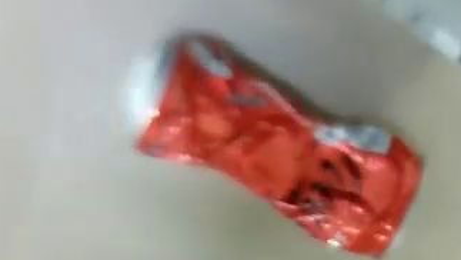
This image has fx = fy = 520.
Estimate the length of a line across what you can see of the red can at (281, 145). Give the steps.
True size ≈ 13.6 cm
Endpoints: (140, 75), (408, 209)
Size in pixels = sqrt((408 - 140)^2 + (209 - 75)^2) = 300 px
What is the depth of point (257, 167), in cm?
20.6
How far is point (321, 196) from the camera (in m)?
0.206
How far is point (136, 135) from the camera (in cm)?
24.6
